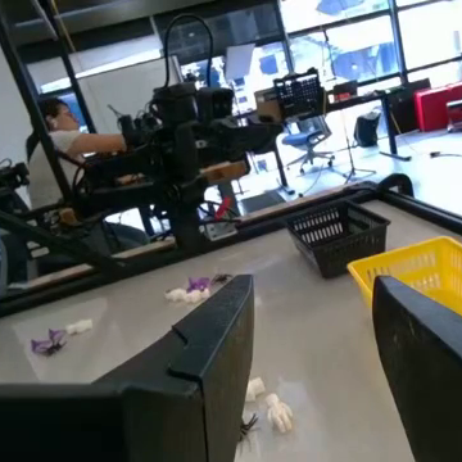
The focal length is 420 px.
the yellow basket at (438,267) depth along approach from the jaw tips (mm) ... 302
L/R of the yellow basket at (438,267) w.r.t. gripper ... right
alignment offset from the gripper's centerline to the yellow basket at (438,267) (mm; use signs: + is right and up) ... [148, -135]
